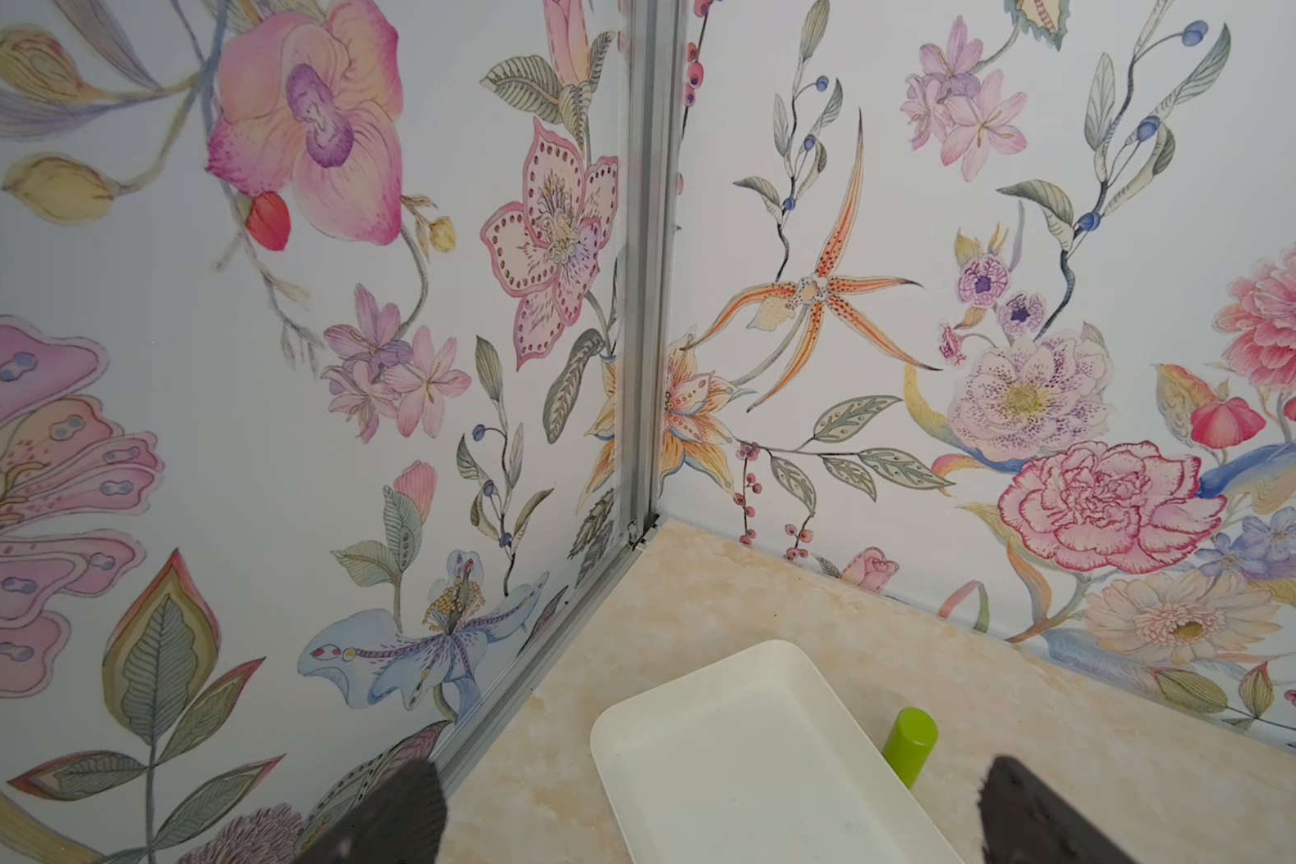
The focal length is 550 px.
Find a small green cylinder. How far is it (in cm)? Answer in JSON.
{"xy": [915, 731], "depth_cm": 39.9}
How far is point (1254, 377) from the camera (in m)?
0.41
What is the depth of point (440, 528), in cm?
39.0
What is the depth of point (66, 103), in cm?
17.4
